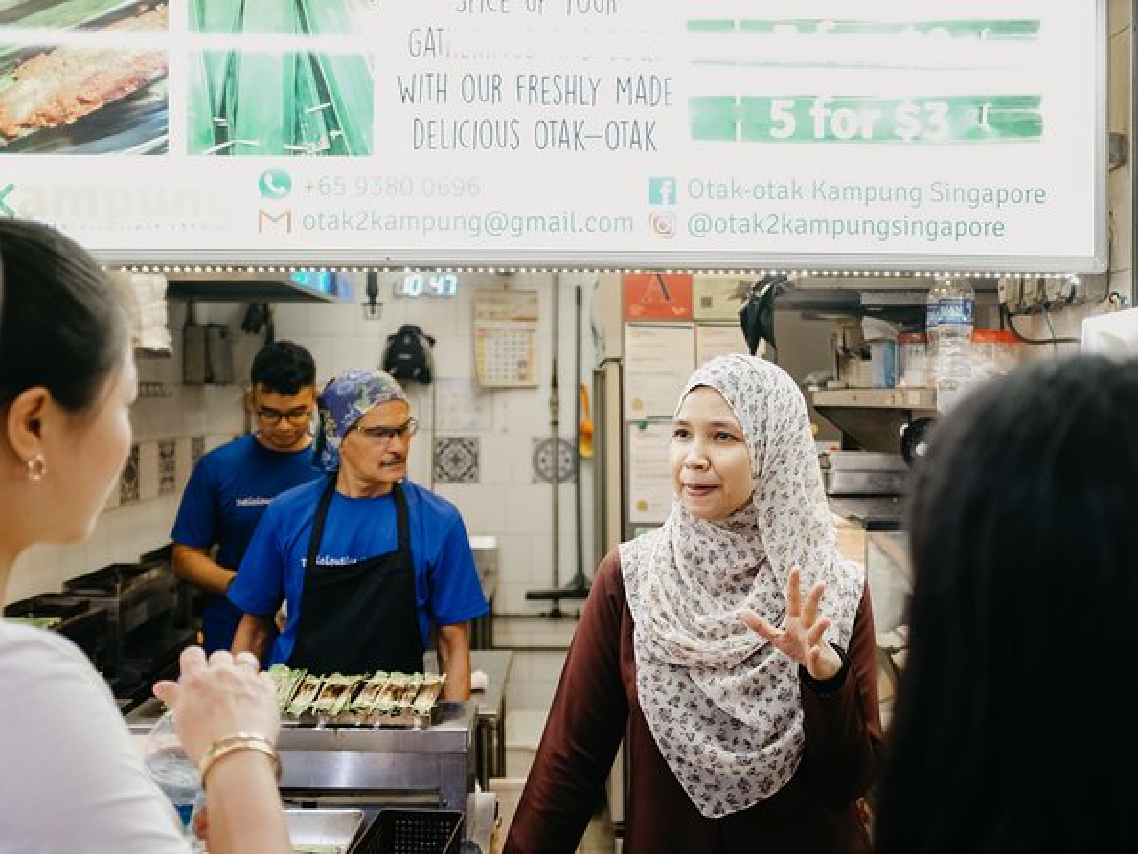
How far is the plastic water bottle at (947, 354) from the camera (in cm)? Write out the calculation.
Endpoints: (943, 280), (943, 412)
True size ≈ 30.6 cm
Apparent size = 412 − 280 = 132 px
Focal length ≈ 1010 px
Depth = focal length × true size ÷ apparent size = 1010 × 30.6 ÷ 132 = 234.1 cm
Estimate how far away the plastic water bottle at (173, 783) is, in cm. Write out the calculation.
Endpoints: (146, 736), (201, 850)
True size ≈ 18.0 cm
Apparent size = √((201 − 146)² + (850 − 736)²) = 127 px
Depth = focal length × true size ÷ apparent size = 1010 × 18.0 ÷ 127 = 143.1 cm
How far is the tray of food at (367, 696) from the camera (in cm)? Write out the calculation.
Endpoints: (277, 695), (439, 702)
True size ≈ 33.8 cm
Apparent size = √((439 − 277)² + (702 − 695)²) = 162 px
Depth = focal length × true size ÷ apparent size = 1010 × 33.8 ÷ 162 = 210.7 cm
